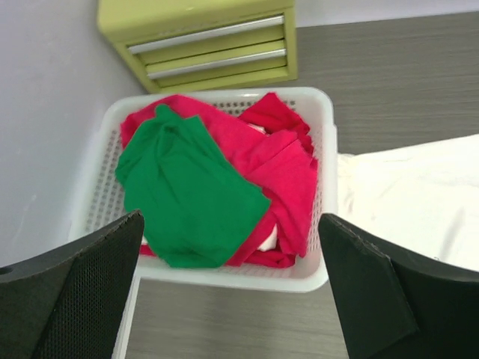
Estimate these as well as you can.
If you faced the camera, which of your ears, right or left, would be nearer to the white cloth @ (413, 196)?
Left
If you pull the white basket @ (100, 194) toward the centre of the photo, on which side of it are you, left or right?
Right
